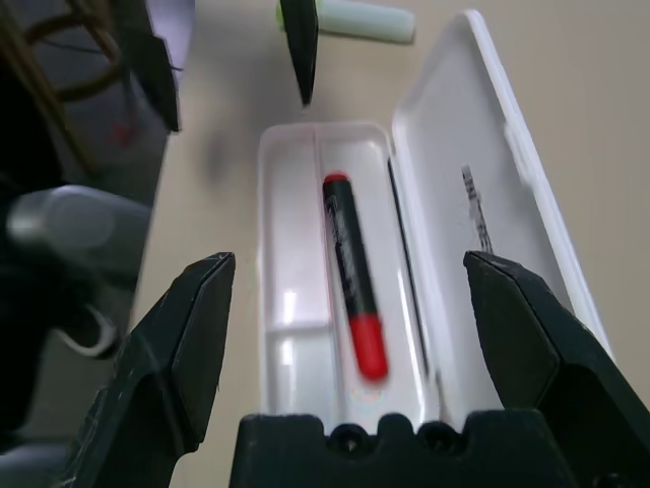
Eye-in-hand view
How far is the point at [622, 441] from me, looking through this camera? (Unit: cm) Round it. 7 centimeters
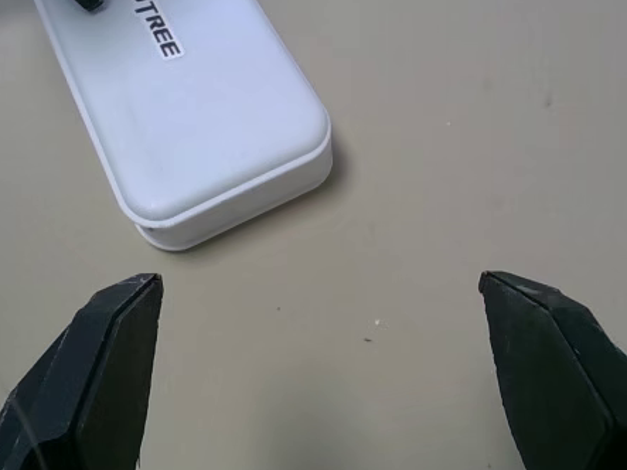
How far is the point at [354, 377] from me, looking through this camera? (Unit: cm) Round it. 20 centimeters
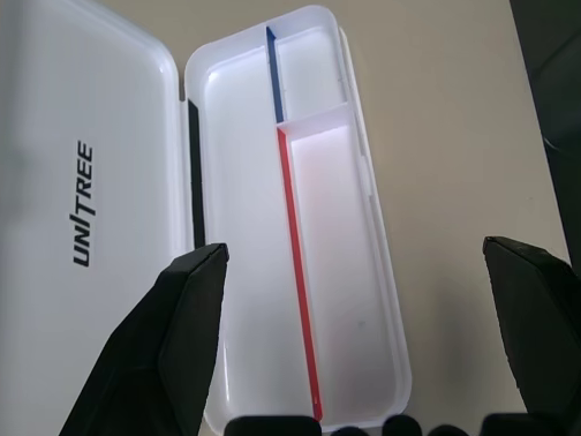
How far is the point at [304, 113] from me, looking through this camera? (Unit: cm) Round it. 23 centimeters
